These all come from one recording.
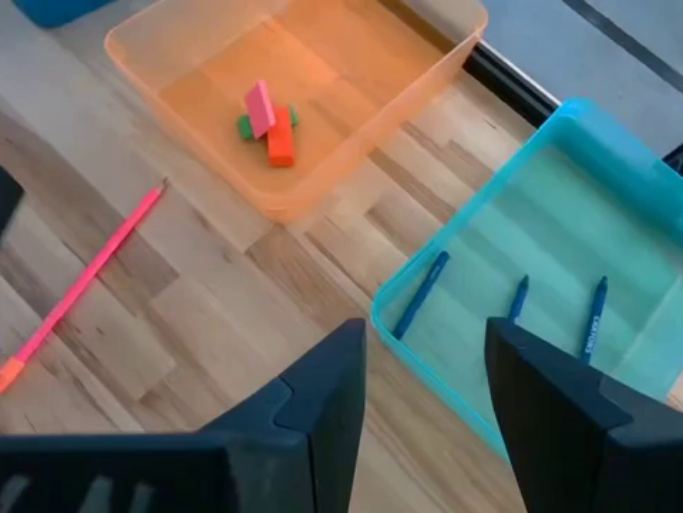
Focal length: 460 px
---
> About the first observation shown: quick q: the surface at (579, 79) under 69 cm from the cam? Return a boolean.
False
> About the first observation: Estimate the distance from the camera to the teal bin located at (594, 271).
37.8 cm.
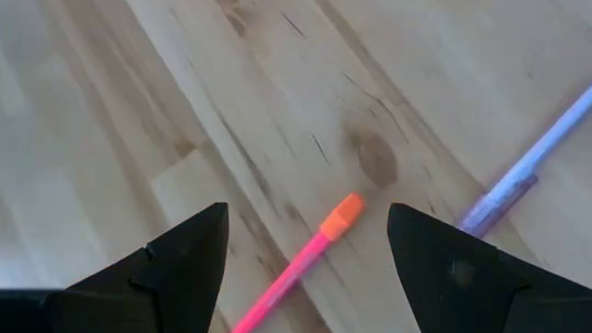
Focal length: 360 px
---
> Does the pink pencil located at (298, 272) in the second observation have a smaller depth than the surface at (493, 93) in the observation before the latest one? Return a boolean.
True
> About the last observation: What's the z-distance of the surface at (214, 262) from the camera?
8.7 cm.
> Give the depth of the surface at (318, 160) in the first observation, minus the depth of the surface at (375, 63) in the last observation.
22.1 cm.
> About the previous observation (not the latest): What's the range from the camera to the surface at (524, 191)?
39.9 cm.
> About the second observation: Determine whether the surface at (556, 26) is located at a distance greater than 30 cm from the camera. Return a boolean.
False
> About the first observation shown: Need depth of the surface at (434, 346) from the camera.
35.4 cm.
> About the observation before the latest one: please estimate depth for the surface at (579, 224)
39.2 cm.
